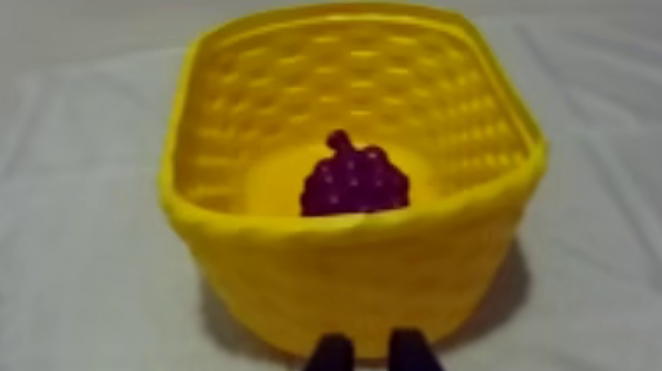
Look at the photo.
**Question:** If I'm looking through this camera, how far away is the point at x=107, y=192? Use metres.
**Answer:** approximately 0.474 m

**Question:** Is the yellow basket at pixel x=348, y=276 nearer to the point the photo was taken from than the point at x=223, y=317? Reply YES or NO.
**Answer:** YES

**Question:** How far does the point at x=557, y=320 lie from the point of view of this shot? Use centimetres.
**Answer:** approximately 35.5 cm

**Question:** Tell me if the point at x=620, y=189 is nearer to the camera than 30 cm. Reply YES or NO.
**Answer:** NO

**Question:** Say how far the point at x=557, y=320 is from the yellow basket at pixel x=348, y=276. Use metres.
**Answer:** approximately 0.138 m

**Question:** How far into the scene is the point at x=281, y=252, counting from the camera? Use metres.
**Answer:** approximately 0.278 m

